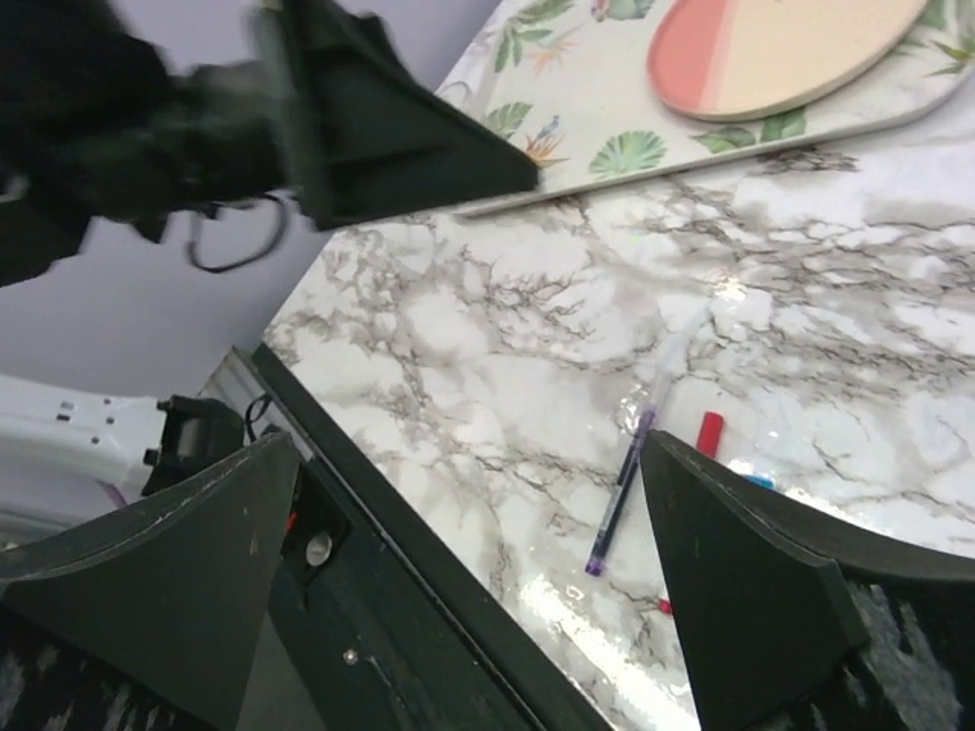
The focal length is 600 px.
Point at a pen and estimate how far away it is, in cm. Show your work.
Pixel: (607, 539)
Endpoints: (591, 574), (665, 373)
Span in pixels = √((665 − 591)² + (574 − 373)²) = 214 px
Actual span ≈ 14.3 cm
Depth = focal length × actual span / span in pixels = 600 × 14.3 / 214 = 40.1 cm
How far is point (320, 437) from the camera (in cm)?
60.7
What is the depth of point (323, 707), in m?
0.45
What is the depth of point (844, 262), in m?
0.37
